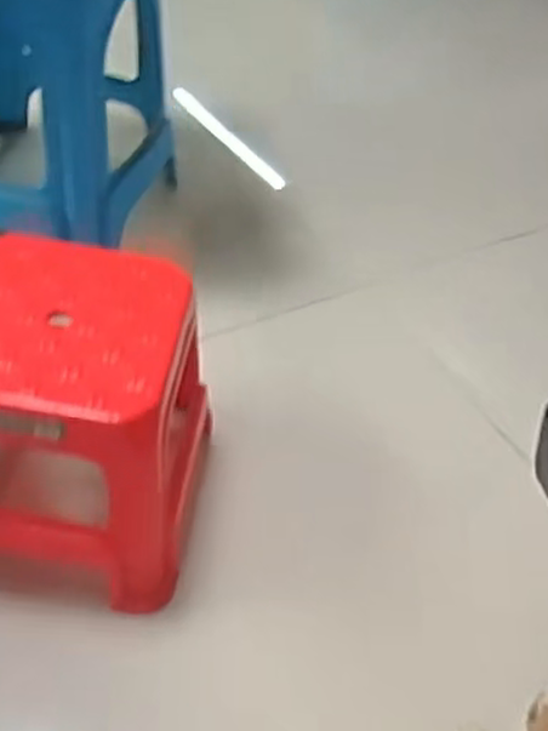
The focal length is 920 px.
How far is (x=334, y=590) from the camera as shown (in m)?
1.064

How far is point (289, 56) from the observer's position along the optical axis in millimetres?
2005

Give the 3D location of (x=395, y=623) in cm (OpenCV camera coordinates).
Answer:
(13.0, 27.9, 105.5)

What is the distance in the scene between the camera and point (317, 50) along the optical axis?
6.621ft

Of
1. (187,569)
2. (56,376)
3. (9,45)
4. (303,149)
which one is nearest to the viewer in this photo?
(56,376)

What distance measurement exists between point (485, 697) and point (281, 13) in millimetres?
1524

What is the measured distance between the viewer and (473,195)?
196.7 centimetres

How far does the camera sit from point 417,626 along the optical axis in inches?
41.60

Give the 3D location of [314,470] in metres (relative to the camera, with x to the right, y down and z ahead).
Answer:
(0.046, 0.123, 1.121)

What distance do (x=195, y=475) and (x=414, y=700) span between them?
326 millimetres

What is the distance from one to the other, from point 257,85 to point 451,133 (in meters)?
0.450

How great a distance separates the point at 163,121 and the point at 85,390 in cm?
64.1

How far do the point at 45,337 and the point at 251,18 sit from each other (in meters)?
1.390

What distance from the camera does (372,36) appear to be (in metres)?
2.058

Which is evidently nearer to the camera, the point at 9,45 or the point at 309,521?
the point at 309,521

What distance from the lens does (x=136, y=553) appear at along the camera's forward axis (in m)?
0.888

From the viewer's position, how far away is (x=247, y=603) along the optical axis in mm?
1036

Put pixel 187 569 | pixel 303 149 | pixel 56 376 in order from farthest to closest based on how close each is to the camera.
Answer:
pixel 303 149 > pixel 187 569 > pixel 56 376

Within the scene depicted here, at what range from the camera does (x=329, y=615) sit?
1.049 m

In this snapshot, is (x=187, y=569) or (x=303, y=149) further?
(x=303, y=149)

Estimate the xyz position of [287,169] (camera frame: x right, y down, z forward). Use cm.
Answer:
(2.7, -41.4, 190.8)

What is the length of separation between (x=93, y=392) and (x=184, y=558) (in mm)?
309
